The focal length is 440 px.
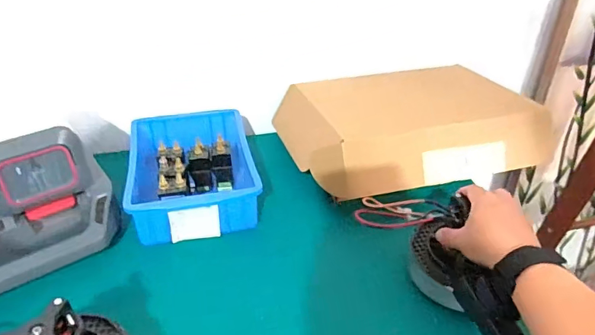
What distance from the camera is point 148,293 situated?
54.6 cm

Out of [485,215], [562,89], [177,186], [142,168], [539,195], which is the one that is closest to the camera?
[485,215]

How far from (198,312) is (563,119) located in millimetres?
931

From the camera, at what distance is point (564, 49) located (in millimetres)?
933

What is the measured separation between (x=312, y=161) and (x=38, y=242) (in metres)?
0.373

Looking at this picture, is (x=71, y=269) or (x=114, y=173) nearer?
(x=71, y=269)

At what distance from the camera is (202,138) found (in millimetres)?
761

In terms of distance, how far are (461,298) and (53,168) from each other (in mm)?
481

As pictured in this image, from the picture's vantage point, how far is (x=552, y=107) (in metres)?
1.002

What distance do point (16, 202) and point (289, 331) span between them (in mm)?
350

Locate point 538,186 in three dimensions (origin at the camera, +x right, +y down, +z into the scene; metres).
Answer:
(0.610, 0.049, 1.121)

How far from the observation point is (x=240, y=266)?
1.942 ft

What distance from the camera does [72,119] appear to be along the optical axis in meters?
0.729

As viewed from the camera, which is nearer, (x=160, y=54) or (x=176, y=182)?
(x=176, y=182)

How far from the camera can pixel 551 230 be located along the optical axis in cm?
92.3

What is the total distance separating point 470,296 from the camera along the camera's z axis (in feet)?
1.406

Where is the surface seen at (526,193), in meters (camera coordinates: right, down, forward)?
(0.582, 0.067, 1.128)

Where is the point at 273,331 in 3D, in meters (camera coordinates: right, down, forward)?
(-0.028, 0.194, 0.526)

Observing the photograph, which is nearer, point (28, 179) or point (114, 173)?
point (28, 179)

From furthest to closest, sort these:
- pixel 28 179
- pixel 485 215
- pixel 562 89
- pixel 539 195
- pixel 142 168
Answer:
pixel 539 195 > pixel 562 89 > pixel 142 168 > pixel 28 179 > pixel 485 215

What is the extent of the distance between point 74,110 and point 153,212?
0.315 metres

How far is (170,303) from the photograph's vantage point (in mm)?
544

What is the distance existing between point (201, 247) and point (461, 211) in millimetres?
338
